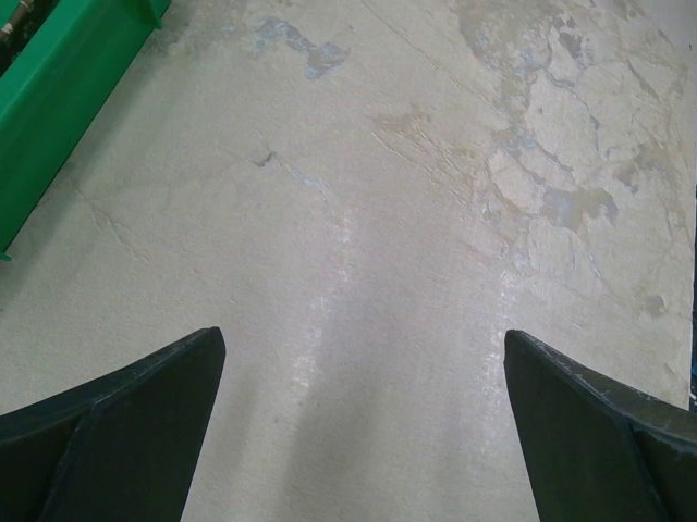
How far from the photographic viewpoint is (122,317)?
0.231m

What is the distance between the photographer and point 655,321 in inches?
9.74

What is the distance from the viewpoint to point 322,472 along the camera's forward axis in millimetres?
213

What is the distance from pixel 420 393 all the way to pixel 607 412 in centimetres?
15.3

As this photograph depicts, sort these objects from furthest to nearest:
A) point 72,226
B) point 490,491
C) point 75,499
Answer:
1. point 72,226
2. point 490,491
3. point 75,499

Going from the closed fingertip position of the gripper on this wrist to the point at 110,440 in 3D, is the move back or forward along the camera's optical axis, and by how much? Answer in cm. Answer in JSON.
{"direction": "back", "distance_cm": 5.8}

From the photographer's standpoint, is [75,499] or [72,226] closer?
[75,499]

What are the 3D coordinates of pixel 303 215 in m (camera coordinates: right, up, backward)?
(-0.024, 0.024, -0.254)

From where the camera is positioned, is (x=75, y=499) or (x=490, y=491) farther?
(x=490, y=491)

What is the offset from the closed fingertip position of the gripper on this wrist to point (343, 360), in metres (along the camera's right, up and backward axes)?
(-0.006, -0.024, -0.082)

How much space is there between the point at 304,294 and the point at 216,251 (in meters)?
0.050

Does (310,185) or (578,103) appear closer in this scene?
(310,185)

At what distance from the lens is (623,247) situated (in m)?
0.261

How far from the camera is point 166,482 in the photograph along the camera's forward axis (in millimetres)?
112

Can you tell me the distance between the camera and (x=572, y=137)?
0.284m

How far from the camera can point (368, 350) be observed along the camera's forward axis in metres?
0.233

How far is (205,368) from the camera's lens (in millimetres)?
136

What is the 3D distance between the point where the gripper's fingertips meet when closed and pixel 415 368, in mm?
92

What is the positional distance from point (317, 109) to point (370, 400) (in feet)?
0.546

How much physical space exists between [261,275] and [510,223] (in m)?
0.140

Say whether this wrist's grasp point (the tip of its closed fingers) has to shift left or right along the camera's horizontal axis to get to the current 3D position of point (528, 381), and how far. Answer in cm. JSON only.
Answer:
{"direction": "right", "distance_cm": 4.3}

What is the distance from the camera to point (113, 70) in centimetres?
26.2

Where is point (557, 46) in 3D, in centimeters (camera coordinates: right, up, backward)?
(14.1, 14.6, -30.7)

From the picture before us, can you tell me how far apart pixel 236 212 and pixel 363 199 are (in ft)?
0.221

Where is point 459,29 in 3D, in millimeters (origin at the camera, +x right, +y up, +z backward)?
(73, 153, -305)

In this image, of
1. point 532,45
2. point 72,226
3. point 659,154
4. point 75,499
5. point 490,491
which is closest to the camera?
point 75,499

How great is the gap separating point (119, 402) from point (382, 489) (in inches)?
6.05
